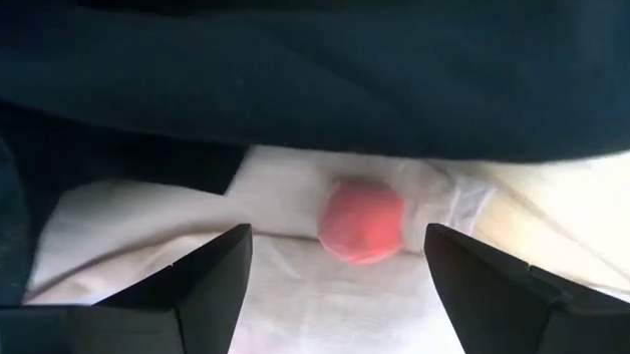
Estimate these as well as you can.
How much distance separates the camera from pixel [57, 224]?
13.3cm.
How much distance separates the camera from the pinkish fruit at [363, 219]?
11.1cm.
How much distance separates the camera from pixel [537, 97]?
9.7cm.
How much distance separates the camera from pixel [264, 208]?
12.8cm.
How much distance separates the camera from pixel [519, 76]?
9.5cm.
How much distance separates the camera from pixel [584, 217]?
11.4cm.
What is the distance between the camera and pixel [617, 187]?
11.1cm.
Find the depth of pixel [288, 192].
12.5cm.
